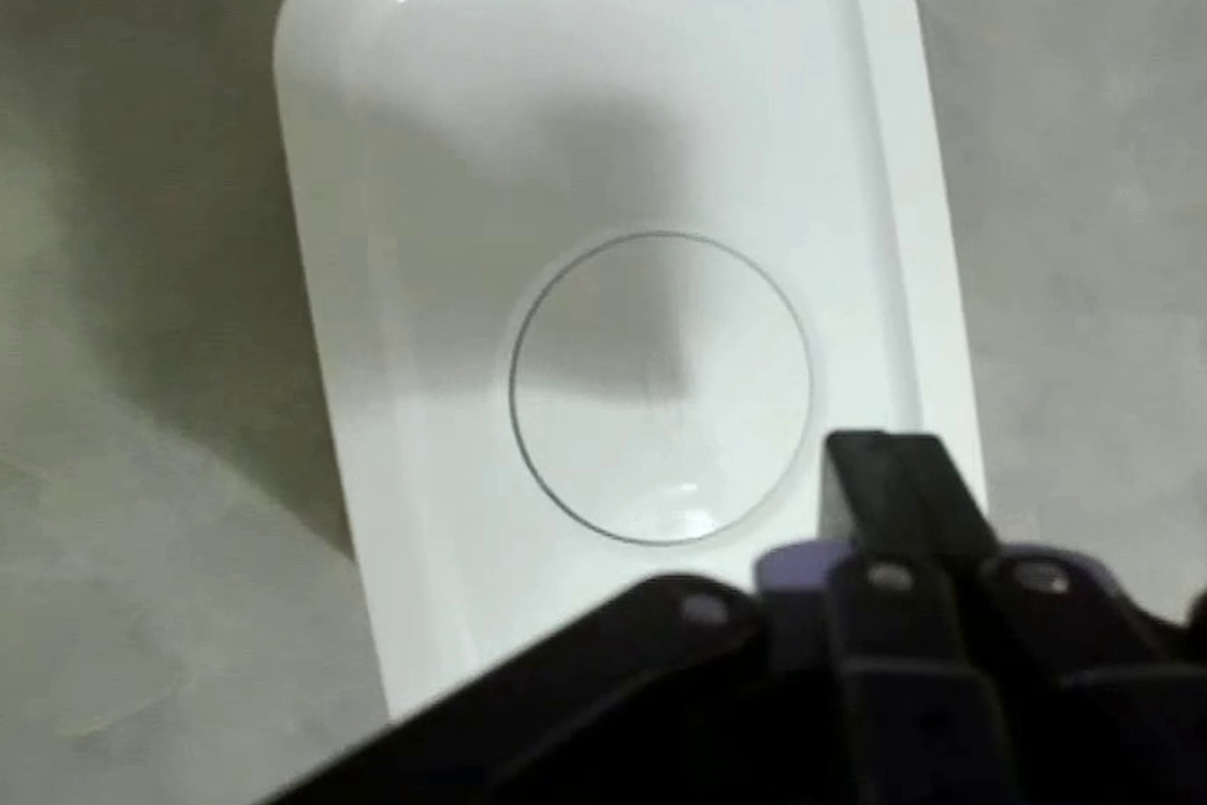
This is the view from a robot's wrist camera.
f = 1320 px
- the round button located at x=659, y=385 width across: 49 mm.
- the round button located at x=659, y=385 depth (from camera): 212 mm.
